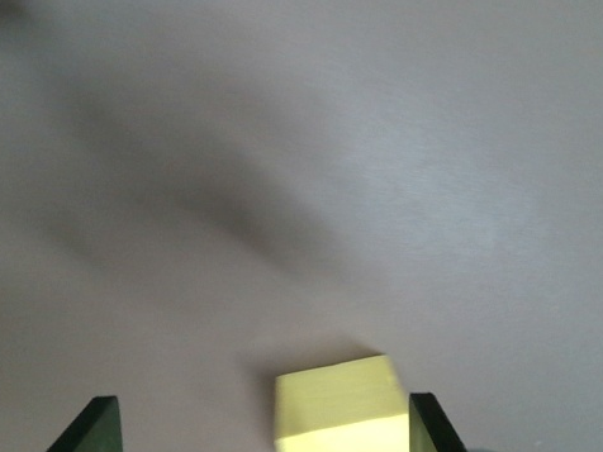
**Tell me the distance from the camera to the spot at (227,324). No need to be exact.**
about 27 centimeters

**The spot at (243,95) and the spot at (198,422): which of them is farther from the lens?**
the spot at (198,422)

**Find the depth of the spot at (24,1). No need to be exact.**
about 23 centimeters

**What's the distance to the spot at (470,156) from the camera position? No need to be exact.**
about 26 centimeters

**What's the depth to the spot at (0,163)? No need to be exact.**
about 25 centimeters

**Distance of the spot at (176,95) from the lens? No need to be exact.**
about 24 centimeters

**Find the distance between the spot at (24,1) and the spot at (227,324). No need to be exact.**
about 19 centimeters

